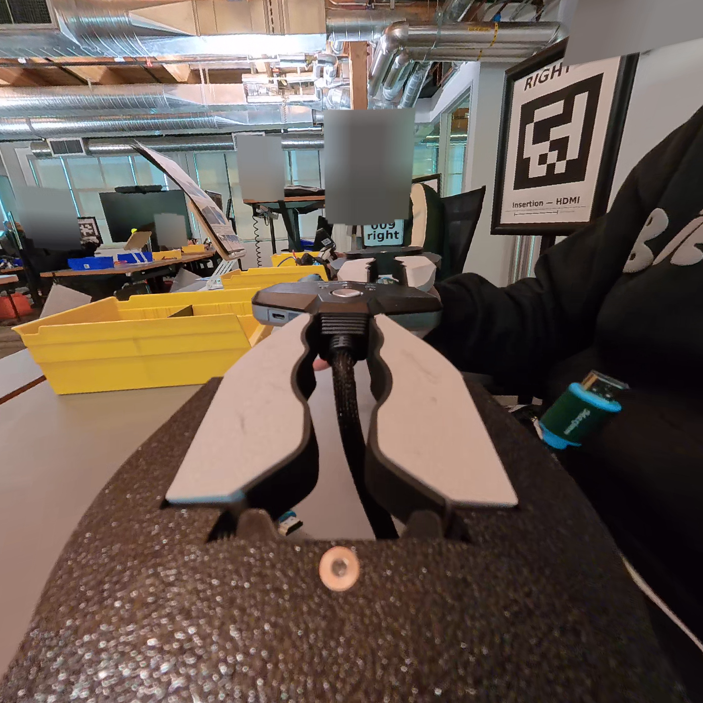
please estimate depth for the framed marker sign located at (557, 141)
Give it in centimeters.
59.2 centimeters
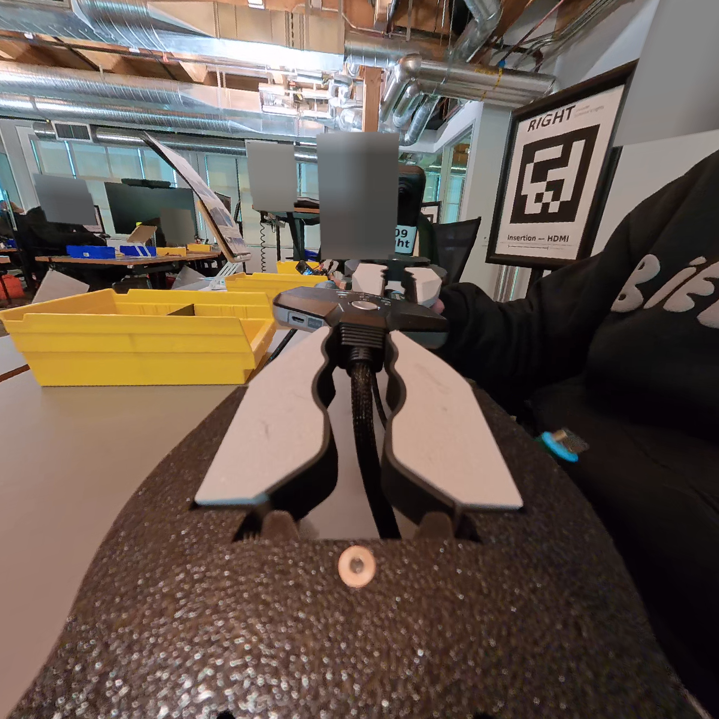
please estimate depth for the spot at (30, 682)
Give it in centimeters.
14.1 centimeters
